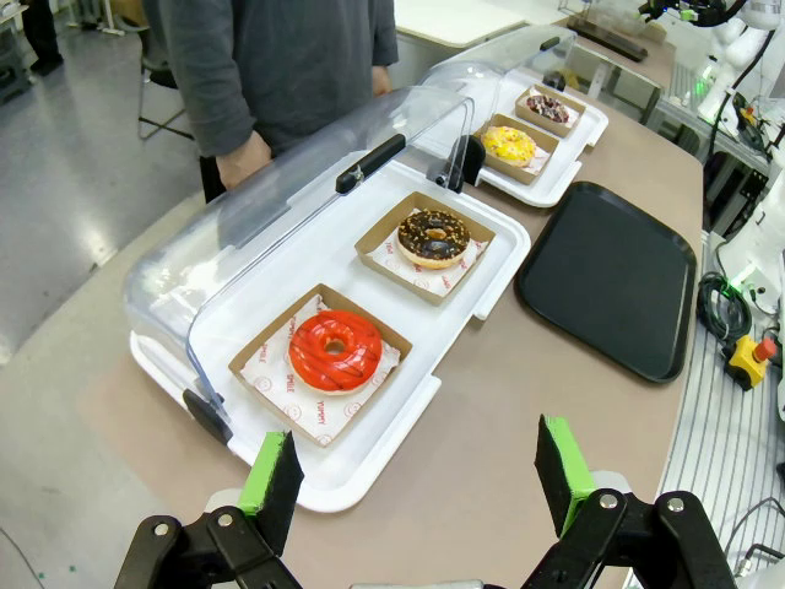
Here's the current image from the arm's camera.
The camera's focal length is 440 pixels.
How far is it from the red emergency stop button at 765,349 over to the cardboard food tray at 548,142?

22.8 inches.

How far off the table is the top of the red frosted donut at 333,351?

1.8 inches.

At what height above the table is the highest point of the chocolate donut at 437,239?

1.3 inches.

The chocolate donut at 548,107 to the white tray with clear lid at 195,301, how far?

31.6 inches.

